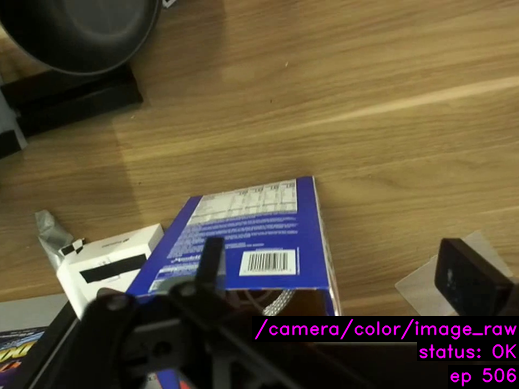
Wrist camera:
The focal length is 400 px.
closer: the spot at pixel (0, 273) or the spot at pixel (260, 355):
spot at pixel (260, 355)
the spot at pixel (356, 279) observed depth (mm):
556
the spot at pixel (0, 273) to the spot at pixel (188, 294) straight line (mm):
588
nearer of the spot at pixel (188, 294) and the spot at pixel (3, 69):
spot at pixel (188, 294)
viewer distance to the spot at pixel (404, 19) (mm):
433
